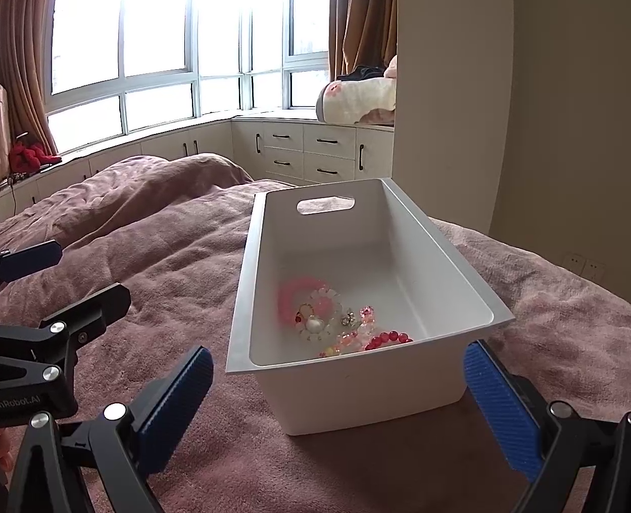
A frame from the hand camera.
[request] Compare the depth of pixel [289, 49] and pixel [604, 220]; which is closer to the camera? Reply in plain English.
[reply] That's pixel [604, 220].
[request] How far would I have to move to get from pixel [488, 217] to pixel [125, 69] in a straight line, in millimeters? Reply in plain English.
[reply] Around 2571mm.
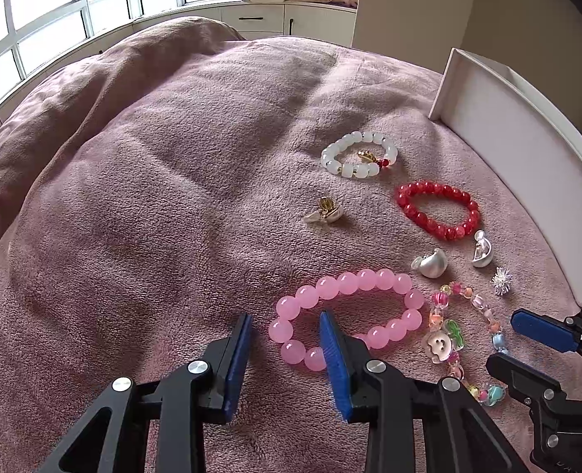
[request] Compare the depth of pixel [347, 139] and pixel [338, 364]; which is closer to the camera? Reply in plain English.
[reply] That's pixel [338, 364].
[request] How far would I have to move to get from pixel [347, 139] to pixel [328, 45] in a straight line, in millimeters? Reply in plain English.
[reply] Around 309mm.
